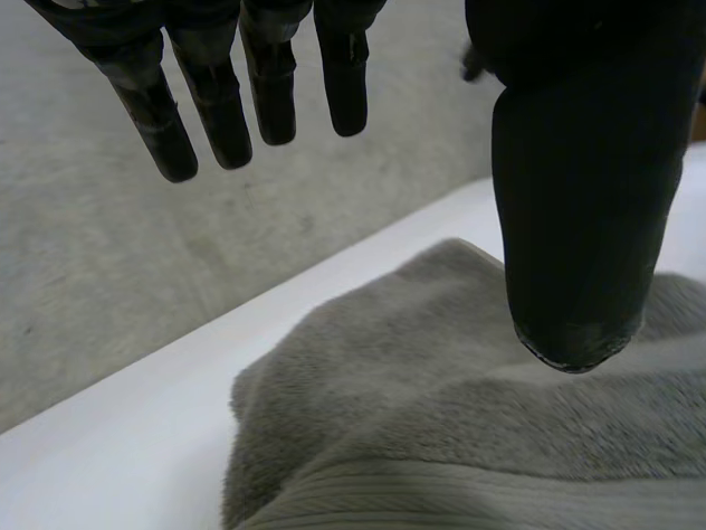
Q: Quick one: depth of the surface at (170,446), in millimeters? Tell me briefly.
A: Around 359 millimetres.
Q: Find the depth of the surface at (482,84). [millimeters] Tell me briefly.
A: Somewhere near 1018 millimetres.
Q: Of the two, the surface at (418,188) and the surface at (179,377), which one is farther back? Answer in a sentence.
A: That's the surface at (418,188).
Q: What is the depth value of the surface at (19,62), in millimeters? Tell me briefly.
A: Roughly 527 millimetres from the viewpoint.
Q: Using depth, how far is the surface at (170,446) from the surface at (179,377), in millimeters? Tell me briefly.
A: Looks like 148 millimetres.
